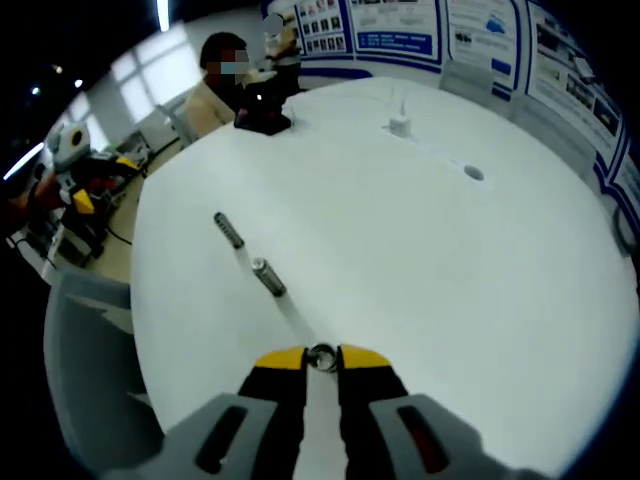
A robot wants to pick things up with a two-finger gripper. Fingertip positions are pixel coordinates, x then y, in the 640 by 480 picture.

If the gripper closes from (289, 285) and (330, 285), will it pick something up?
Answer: No

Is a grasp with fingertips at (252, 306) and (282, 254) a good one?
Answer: Yes

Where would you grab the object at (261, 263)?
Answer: [[268, 296], [272, 265]]

